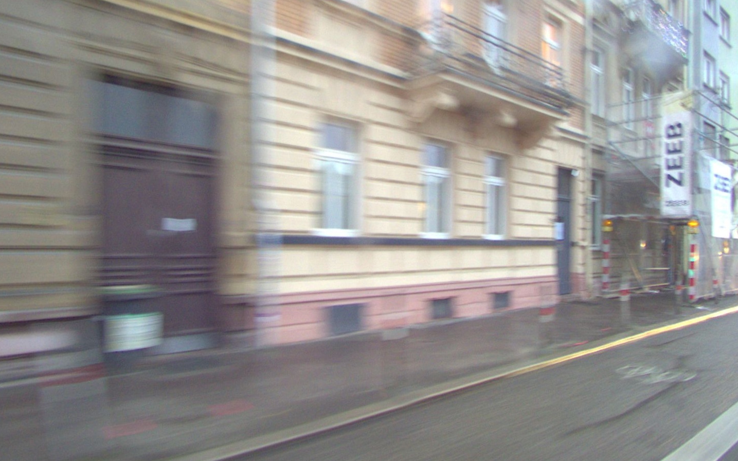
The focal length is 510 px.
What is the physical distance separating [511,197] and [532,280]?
1.93 meters

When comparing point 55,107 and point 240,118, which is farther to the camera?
point 240,118

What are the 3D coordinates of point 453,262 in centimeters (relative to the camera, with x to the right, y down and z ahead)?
(166, 61, 1008)

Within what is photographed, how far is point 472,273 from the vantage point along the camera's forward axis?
1052cm

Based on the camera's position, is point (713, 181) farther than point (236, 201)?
Yes

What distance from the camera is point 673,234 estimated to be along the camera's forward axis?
19507 millimetres

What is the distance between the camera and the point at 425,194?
994 cm

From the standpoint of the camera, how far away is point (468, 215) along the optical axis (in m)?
10.4

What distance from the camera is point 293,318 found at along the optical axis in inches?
293

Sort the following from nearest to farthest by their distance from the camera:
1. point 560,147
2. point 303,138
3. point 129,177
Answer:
point 129,177
point 303,138
point 560,147

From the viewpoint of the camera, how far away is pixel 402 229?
9083 mm

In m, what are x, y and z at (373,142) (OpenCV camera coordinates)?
(0.07, -1.43, 8.67)

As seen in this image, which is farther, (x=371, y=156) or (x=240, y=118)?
(x=371, y=156)

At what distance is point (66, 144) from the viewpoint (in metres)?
5.51

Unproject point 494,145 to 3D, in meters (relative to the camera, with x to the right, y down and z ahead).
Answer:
(2.69, -1.76, 11.07)

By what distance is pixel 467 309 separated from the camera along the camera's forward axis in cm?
1019

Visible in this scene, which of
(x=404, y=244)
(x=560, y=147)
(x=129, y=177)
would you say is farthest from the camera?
(x=560, y=147)

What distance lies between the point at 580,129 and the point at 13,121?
12707 mm

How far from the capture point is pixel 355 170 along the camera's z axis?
28.5 ft

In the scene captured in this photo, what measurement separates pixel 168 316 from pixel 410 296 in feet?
13.9

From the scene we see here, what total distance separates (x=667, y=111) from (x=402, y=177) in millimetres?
8449

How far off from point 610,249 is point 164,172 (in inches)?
480

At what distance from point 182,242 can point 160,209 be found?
0.51 meters
